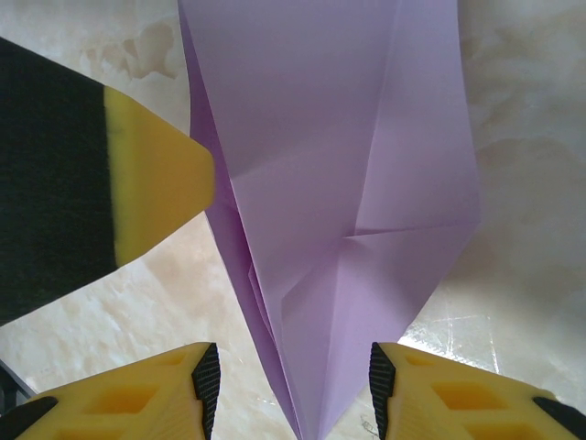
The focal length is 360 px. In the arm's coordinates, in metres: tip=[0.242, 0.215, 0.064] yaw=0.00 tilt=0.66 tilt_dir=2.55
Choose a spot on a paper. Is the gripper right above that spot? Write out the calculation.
Paper: pixel (330, 114)
Going straight down, the gripper lands at: (371, 302)
Offset right in the image ~ -0.014 m
Offset up in the image ~ 0.072 m
Image right, in the arm's axes = (cos(yaw), sin(yaw)) = (cos(0.00), sin(0.00)) = (1.000, 0.000)
Image up, in the arm's axes = (-sin(yaw), cos(yaw)) = (0.000, 1.000)
Move = offset right * image right + offset up * image up = -0.014 * (1.000, 0.000) + 0.072 * (0.000, 1.000) = (-0.014, 0.072) m
New position = tip + move = (0.242, 0.215) + (-0.014, 0.072) = (0.228, 0.287) m
Distance to move = sqrt((-0.014)**2 + 0.072**2) = 0.073 m
Lined up (within 0.02 m)? 0.073 >= 0.02, so no
